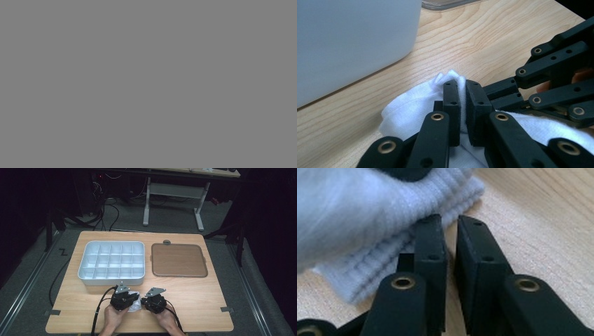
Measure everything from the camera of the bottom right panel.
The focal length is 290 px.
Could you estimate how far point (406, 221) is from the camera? 8.4 centimeters
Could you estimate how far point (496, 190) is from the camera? 12.7 centimeters
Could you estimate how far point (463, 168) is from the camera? 10.5 centimeters
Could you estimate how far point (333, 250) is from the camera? 8.3 centimeters
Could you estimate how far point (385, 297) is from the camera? 6.6 centimeters
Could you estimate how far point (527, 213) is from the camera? 12.3 centimeters
